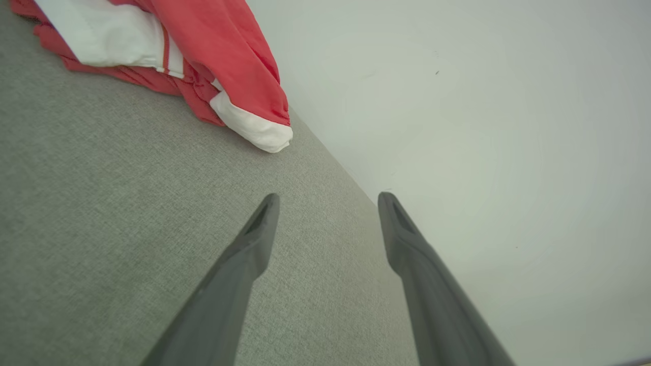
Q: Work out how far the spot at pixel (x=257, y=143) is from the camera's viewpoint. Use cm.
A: About 24.4 centimeters.
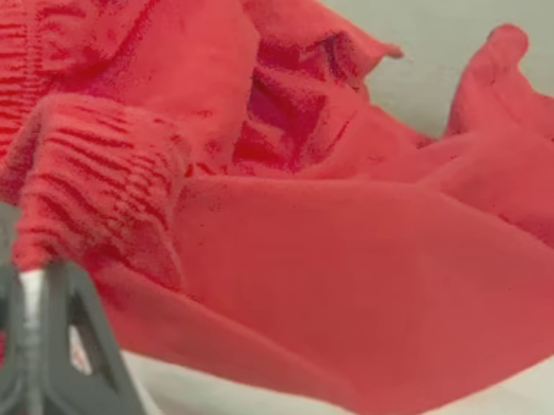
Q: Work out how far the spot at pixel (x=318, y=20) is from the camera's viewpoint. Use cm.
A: About 26.8 centimeters.
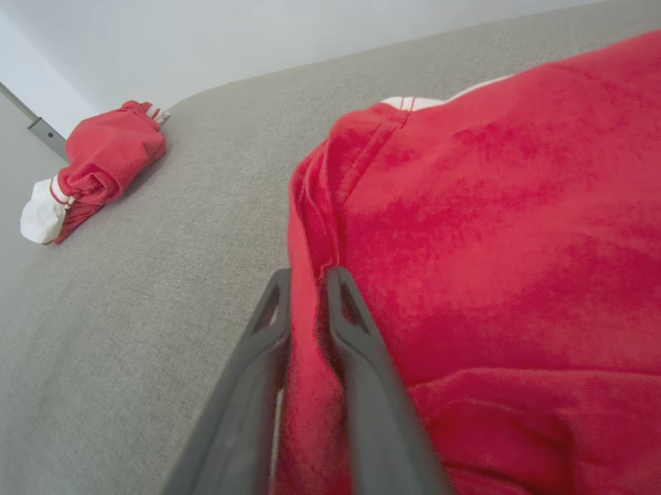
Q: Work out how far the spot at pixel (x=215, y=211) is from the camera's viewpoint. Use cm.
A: About 27.5 centimeters.
